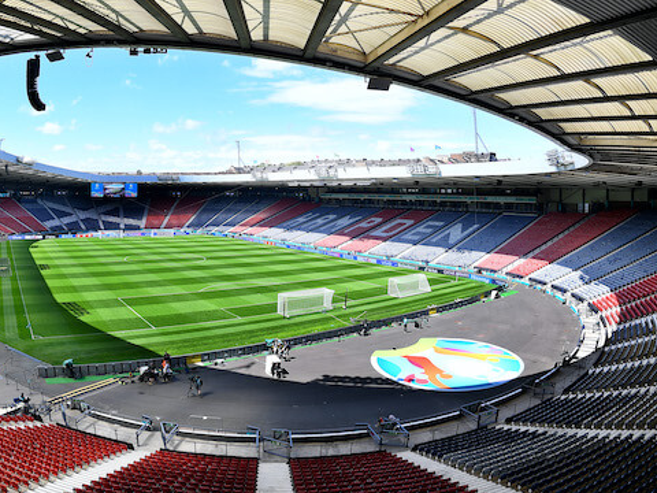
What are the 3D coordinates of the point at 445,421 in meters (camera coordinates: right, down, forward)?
(3.99, 6.10, 18.51)

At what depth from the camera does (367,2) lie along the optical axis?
9784mm

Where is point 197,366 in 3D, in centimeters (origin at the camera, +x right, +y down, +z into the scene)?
(-592, 538, 2241)

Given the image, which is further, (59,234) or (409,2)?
(59,234)

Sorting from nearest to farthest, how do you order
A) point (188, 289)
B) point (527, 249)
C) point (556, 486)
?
1. point (556, 486)
2. point (188, 289)
3. point (527, 249)

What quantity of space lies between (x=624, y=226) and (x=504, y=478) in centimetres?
4008

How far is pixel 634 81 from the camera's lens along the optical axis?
13.3 m

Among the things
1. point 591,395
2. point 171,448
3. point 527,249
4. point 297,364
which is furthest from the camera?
point 527,249

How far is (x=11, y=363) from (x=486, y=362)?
70.8 feet

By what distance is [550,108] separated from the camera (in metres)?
17.2

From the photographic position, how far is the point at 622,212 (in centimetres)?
4879

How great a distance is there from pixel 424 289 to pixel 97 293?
24.6 metres

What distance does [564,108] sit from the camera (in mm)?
16948

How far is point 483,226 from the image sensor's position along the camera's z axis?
2265 inches

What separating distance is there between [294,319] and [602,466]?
2029 cm

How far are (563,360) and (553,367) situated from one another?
0.58 metres

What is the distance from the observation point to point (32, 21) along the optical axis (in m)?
11.9

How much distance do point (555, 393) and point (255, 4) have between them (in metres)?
18.2

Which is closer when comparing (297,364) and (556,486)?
(556,486)

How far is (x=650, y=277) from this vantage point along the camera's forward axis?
3597cm

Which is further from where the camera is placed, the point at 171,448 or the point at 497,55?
the point at 171,448

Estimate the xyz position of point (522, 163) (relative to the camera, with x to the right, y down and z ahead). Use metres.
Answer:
(13.58, -5.91, 38.32)

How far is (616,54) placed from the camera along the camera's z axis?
1148 centimetres
